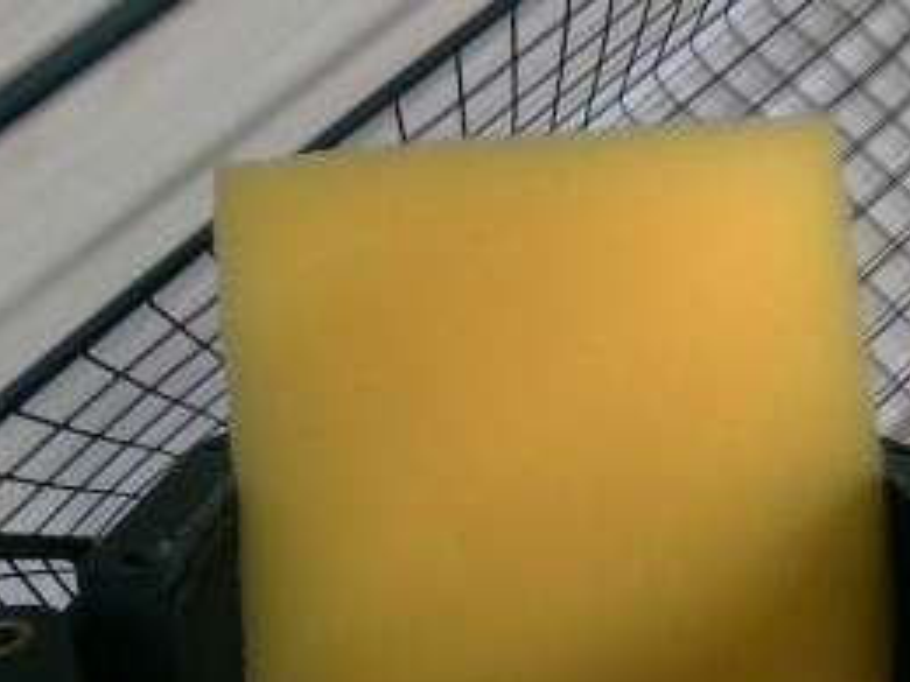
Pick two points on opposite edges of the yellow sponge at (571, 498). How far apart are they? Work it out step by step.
Actual size ≈ 6.3 cm
Edge pixels: (244, 522), (879, 476)
Size in the image = √((879 − 244)² + (522 − 476)²) = 637 px
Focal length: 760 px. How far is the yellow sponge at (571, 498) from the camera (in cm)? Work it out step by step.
Depth = focal length × actual size / size in the image = 760 × 6.3 / 637 = 7.5 cm
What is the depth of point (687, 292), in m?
0.073
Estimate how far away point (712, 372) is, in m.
0.073
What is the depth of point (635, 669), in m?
0.072
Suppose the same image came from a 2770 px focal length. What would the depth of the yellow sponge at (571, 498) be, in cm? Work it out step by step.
Depth = focal length × actual size / size in the image = 2770 × 6.3 / 637 = 27.4 cm
